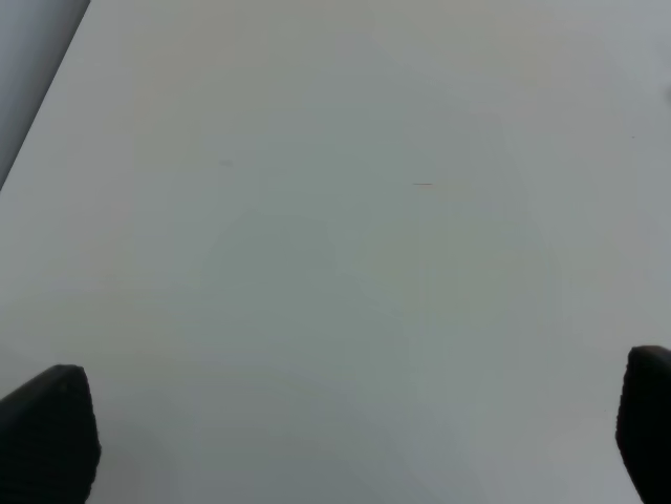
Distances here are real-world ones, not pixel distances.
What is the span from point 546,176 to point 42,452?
1.360ft

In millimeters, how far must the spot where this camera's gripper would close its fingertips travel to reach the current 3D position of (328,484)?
242

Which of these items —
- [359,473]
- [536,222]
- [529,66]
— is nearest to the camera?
[359,473]

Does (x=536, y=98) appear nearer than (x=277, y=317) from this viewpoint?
No

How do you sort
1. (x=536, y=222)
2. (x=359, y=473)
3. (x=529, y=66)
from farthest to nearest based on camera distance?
(x=529, y=66) > (x=536, y=222) > (x=359, y=473)

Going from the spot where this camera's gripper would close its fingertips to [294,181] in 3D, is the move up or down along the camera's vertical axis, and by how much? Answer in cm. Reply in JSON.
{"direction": "up", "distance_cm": 7.9}

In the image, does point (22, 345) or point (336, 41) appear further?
point (336, 41)

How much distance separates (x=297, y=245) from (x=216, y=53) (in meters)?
0.19

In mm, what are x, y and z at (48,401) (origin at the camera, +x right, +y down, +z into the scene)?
(-46, 24, 103)

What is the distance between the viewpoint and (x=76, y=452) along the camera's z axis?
0.11 meters

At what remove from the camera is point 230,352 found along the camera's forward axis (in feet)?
1.25

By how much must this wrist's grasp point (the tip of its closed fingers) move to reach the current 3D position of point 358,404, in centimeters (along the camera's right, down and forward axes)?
(0.7, 5.9, 24.6)

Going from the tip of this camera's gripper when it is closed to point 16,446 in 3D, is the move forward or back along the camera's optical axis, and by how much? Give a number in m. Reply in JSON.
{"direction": "back", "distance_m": 0.026}

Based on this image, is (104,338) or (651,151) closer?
(104,338)

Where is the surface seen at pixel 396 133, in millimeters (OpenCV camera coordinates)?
(43, -88, 475)

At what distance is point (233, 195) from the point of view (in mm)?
441

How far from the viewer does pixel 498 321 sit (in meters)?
0.40

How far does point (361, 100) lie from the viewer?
19.27 inches

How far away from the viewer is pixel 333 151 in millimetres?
464

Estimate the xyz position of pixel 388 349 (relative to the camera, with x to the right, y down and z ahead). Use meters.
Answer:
(0.030, 0.058, 0.385)

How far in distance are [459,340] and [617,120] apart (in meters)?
0.23

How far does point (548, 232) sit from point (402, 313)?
0.391 ft

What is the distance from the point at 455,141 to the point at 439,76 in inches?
2.59

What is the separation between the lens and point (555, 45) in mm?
527

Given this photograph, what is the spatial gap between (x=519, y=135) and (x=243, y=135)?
20.3cm

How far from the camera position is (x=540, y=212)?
1.446 feet

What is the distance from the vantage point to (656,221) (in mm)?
439
